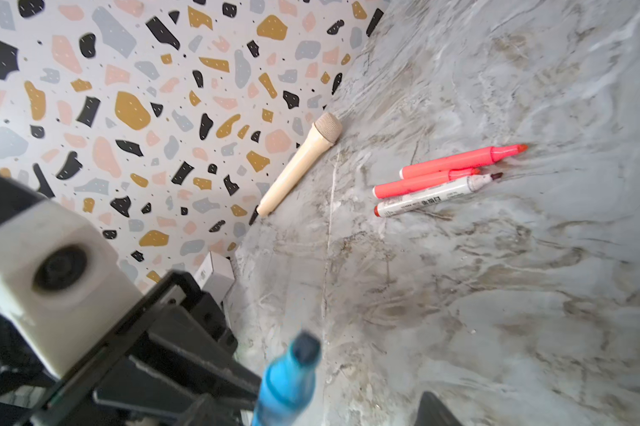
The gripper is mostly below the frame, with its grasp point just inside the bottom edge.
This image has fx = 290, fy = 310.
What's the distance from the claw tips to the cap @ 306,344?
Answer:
4.4 centimeters
